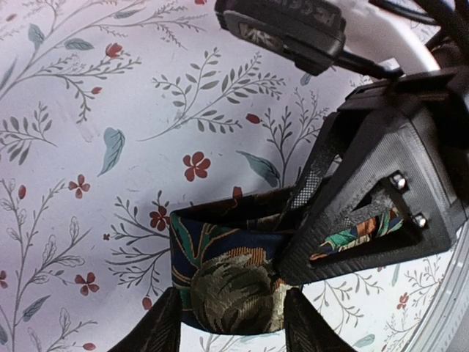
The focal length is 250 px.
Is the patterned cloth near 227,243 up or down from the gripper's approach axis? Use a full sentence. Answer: In gripper coordinates, the vertical direction toward the patterned cloth near 227,243 is up.
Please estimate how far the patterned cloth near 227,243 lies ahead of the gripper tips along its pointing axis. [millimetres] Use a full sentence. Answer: In the pointing direction, the distance still to close between the jaws and the patterned cloth near 227,243 is 11 millimetres.
